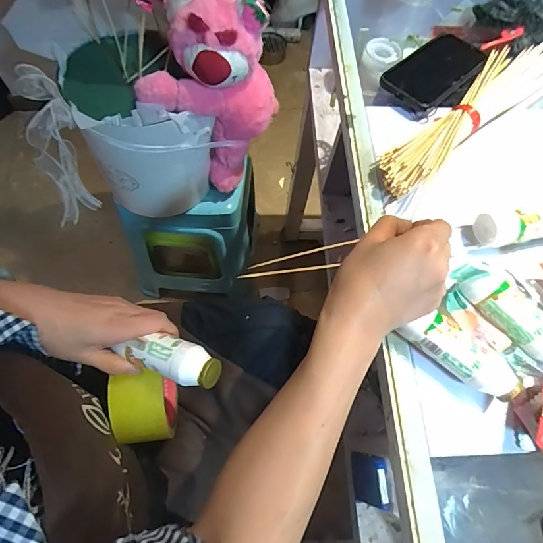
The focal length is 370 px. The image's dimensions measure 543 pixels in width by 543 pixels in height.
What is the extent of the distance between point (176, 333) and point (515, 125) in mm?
480

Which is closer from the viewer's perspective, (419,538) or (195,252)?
(419,538)

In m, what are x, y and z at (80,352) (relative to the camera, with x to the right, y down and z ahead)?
(-0.171, 0.073, 0.337)

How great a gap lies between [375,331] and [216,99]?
0.449m

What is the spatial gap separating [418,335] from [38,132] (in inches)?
25.24

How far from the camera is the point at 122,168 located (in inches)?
24.89

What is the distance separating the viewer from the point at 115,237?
48.93 inches

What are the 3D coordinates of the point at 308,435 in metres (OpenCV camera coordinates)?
(0.026, 0.113, 0.259)

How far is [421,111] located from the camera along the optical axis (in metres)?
0.470

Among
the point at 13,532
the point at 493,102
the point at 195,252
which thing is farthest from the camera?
the point at 195,252

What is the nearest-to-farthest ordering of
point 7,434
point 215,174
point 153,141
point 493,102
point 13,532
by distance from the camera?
1. point 13,532
2. point 7,434
3. point 493,102
4. point 153,141
5. point 215,174

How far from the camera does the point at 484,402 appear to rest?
0.333 metres

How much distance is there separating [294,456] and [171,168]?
0.539m

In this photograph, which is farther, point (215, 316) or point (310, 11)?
point (310, 11)

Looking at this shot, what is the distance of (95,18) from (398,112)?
52.7cm

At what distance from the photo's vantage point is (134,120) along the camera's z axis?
548 mm

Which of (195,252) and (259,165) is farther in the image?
(259,165)

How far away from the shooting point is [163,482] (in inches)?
16.63

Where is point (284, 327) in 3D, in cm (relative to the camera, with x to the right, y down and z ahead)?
(1.6, 7.1, 46.9)

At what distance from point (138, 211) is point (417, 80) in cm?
55.2

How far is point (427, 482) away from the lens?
0.309m

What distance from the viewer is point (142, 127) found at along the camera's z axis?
21.89 inches

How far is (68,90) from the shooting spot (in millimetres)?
619
